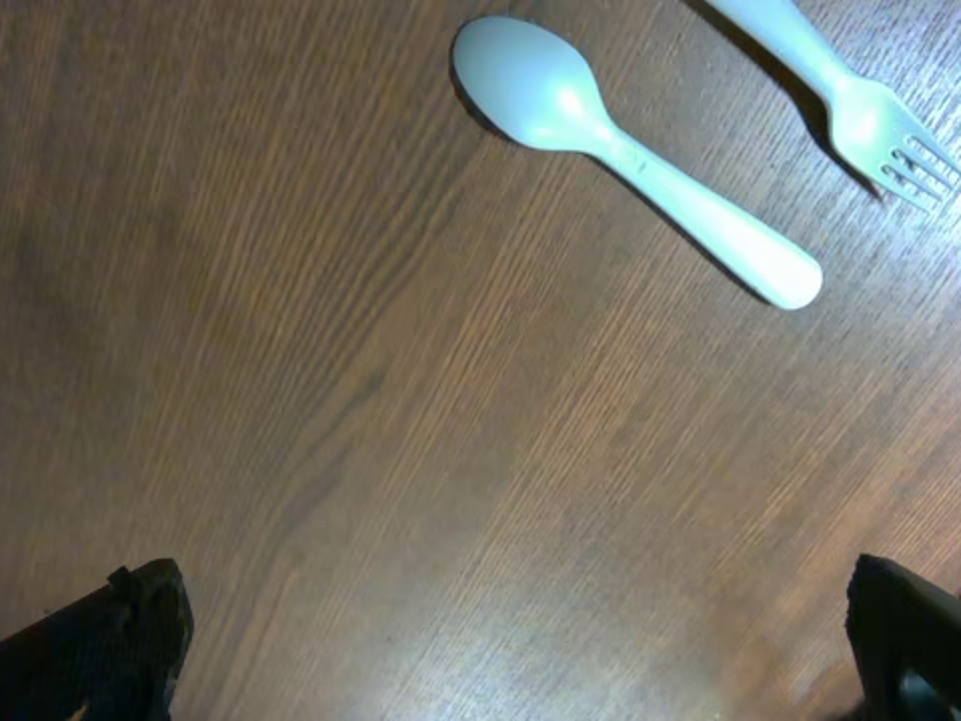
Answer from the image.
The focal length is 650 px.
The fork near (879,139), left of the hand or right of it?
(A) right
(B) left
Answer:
(A) right
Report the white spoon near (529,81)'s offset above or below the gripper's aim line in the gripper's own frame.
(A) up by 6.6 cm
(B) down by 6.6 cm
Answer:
(A) up by 6.6 cm
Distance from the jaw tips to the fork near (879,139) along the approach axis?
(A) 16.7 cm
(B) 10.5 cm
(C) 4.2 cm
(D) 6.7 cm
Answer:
(A) 16.7 cm
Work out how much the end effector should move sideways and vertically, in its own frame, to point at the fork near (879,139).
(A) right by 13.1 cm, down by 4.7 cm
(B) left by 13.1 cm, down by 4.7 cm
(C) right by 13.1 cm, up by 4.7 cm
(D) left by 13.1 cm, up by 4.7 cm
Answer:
(C) right by 13.1 cm, up by 4.7 cm
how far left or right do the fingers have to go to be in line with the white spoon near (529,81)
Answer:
right by 0.8 cm
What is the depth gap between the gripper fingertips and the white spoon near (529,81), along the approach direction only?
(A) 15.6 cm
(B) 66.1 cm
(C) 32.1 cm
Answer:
(A) 15.6 cm
